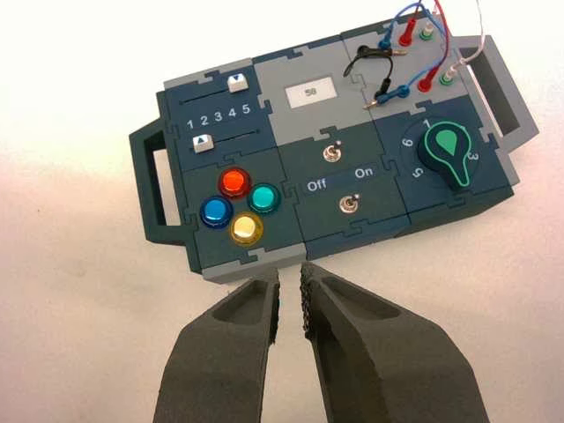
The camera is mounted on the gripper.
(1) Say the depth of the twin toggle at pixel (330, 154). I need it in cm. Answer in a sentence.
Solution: In this image, the depth of the twin toggle at pixel (330, 154) is roughly 36.7 cm.
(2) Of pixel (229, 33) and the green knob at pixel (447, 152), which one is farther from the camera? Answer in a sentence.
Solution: As for the green knob at pixel (447, 152) and pixel (229, 33), the farther away is pixel (229, 33).
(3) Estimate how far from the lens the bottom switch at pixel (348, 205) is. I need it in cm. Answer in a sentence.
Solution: The bottom switch at pixel (348, 205) has a depth from the camera of 35.3 cm.
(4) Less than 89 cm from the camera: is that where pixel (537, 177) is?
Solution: Yes.
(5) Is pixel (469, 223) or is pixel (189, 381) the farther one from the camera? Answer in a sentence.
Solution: Depth comparison of pixel (469, 223) and pixel (189, 381): the farther is pixel (469, 223).
